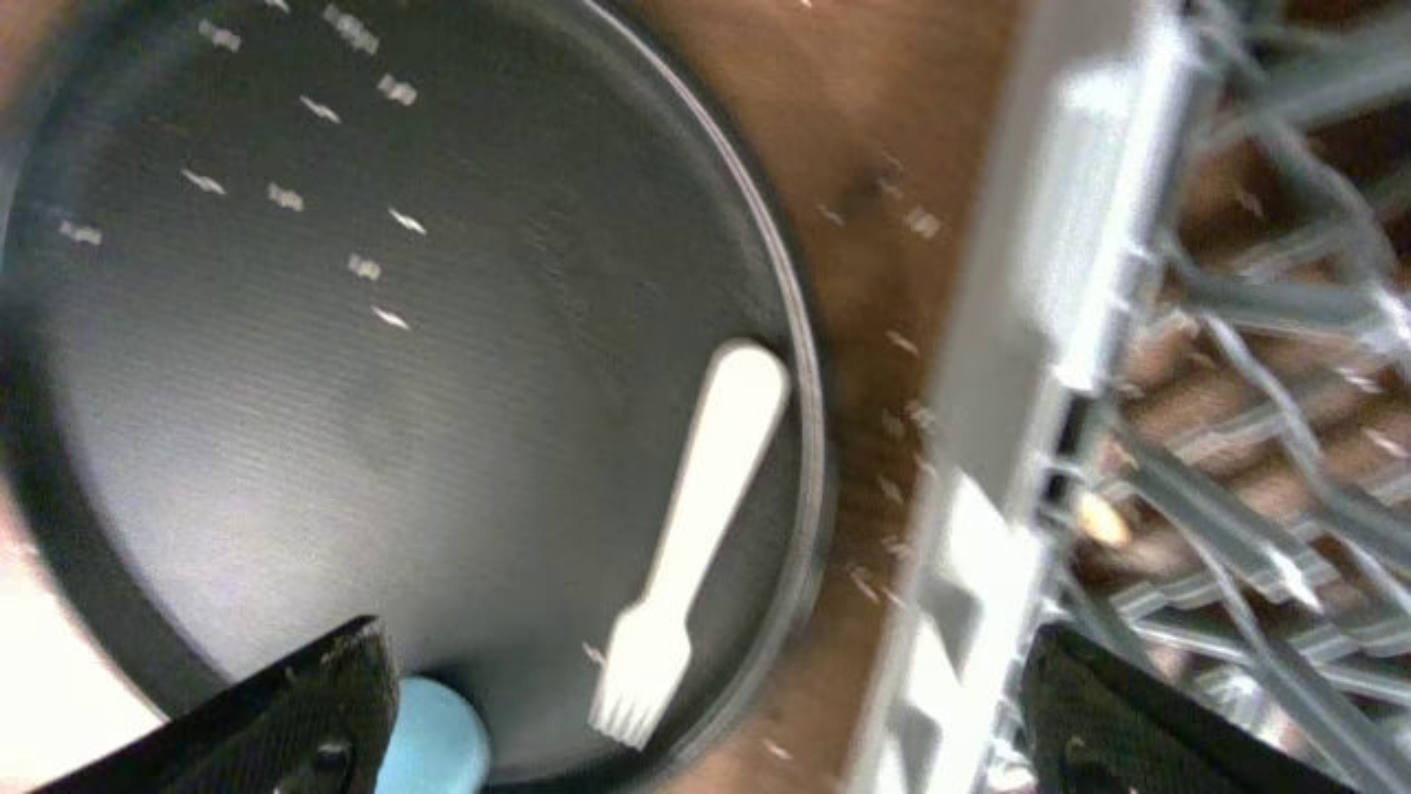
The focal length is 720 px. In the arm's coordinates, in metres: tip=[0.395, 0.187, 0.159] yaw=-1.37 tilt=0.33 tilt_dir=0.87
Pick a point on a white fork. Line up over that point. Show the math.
White fork: at (746, 376)
Going straight down, the gripper lands at: (795, 422)
Gap right in the picture ≈ -0.017 m
Gap up in the picture ≈ 0.016 m
Picture right, in the arm's axes = (cos(yaw), sin(yaw)) = (cos(-1.37), sin(-1.37)) = (0.199, -0.980)
Picture up, in the arm's axes = (-sin(yaw), cos(yaw)) = (0.980, 0.199)
Move = gap right · picture right + gap up · picture up = -0.017 · (0.199, -0.980) + 0.016 · (0.980, 0.199) = (0.012, 0.020) m
Target = tip + move = (0.395, 0.187) + (0.012, 0.020) = (0.407, 0.207) m
Length of the move = √(0.012² + 0.020²) = 0.023 m
Already lined up (within 0.02 m)? 0.023 ≥ 0.02, so no
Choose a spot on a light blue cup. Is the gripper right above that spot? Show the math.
Light blue cup: at (437, 750)
Going straight down, the gripper lands at: (795, 422)
Gap right in the picture ≈ -0.141 m
Gap up in the picture ≈ -0.144 m
Picture right, in the arm's axes = (cos(yaw), sin(yaw)) = (cos(-1.37), sin(-1.37)) = (0.199, -0.980)
Picture up, in the arm's axes = (-sin(yaw), cos(yaw)) = (0.980, 0.199)
Move = gap right · picture right + gap up · picture up = -0.141 · (0.199, -0.980) + (-0.144) · (0.980, 0.199) = (-0.169, 0.110) m
Target = tip + move = (0.395, 0.187) + (-0.169, 0.110) = (0.226, 0.297) m
Length of the move = √((-0.169)² + 0.110²) = 0.202 m
Lined up (within 0.02 m)? 0.202 ≥ 0.02, so no
